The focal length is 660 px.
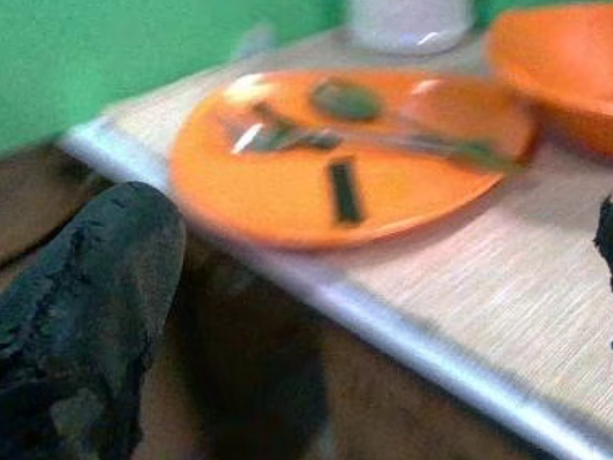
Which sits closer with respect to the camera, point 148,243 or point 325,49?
point 148,243

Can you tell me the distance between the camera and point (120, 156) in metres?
0.463

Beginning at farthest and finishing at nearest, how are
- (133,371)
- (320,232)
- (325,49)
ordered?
1. (325,49)
2. (320,232)
3. (133,371)

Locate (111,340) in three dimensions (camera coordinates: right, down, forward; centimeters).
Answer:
(-2.1, 1.2, 7.5)

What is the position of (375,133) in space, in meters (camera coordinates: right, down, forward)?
(0.045, -0.064, 0.428)

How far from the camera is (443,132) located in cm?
41.4

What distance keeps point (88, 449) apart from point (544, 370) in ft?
0.731

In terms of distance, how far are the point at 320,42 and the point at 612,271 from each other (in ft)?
1.729

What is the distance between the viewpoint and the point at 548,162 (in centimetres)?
37.8

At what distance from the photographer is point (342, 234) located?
32.1 cm

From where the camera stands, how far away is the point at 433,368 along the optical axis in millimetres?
271

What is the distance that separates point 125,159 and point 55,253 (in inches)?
15.52

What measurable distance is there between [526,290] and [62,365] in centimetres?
26.2

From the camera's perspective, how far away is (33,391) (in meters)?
0.064

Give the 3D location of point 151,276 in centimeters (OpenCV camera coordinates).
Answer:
(-2.0, 0.6, 8.9)

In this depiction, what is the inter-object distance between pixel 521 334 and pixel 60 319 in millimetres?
239

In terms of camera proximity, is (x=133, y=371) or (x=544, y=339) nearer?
(x=133, y=371)

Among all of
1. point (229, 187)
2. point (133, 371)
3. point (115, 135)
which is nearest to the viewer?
point (133, 371)

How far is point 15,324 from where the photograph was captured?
0.066m

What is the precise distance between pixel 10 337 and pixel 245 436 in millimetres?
833

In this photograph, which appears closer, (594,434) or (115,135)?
(594,434)

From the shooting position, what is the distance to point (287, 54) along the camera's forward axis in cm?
57.6

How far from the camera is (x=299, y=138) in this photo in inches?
16.95
